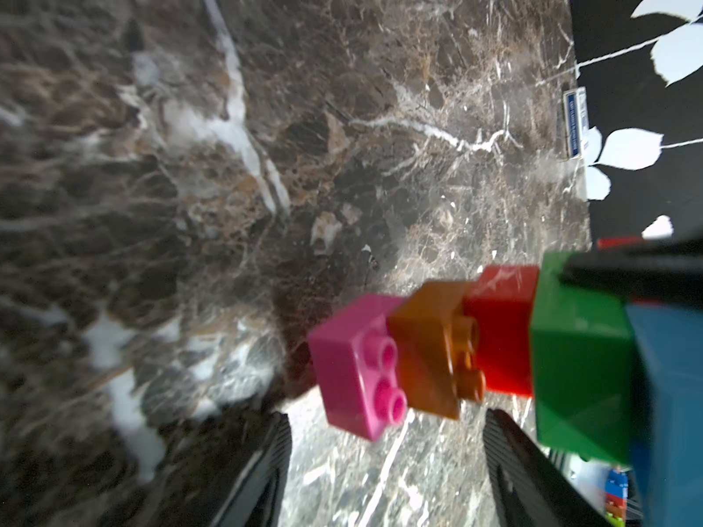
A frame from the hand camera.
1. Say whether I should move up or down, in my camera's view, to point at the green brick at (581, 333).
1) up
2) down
1)
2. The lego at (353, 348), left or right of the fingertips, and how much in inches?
0.3 inches left
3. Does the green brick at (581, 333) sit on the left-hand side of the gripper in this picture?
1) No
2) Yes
1)
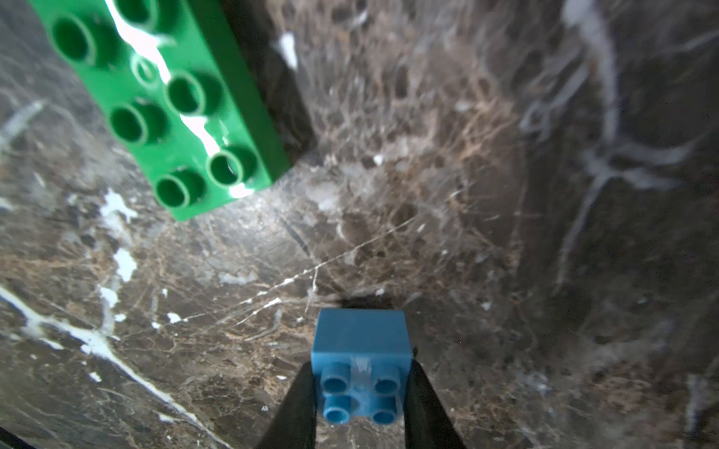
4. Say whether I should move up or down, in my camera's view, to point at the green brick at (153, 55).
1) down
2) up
2)
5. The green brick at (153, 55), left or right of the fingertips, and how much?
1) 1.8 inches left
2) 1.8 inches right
1)
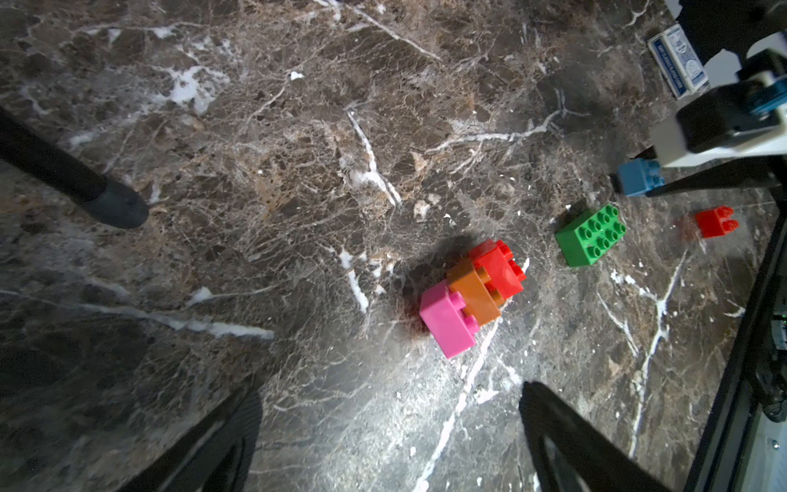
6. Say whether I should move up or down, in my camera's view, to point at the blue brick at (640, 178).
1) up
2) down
1)
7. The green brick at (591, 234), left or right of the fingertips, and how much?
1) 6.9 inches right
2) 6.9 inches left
1)
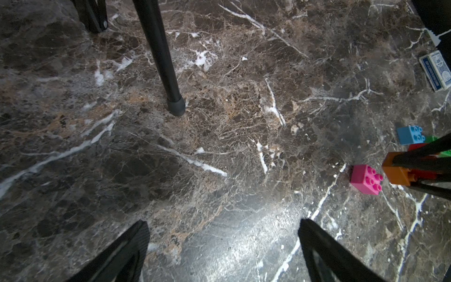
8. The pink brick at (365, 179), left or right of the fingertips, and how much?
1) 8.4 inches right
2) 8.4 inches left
1)
